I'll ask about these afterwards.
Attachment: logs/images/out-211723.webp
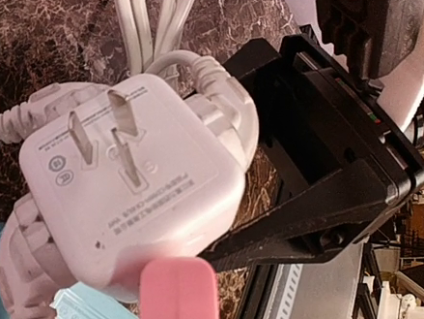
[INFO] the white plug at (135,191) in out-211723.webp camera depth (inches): 3
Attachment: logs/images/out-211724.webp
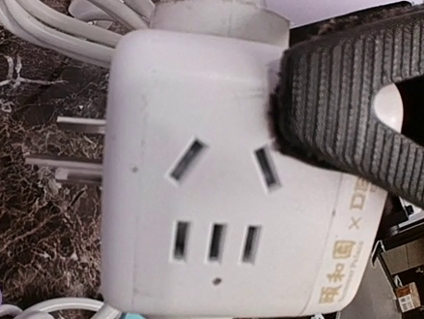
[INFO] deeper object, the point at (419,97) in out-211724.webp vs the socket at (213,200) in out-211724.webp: point at (419,97) in out-211724.webp
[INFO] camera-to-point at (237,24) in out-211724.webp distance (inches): 3
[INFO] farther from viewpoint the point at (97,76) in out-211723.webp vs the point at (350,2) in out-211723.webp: point at (97,76) in out-211723.webp
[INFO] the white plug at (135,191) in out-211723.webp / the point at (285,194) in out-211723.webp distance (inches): 14
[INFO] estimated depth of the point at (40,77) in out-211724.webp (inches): 9
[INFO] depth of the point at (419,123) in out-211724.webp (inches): 5
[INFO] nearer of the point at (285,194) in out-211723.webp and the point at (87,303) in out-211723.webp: point at (87,303) in out-211723.webp
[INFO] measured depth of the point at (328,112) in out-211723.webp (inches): 5
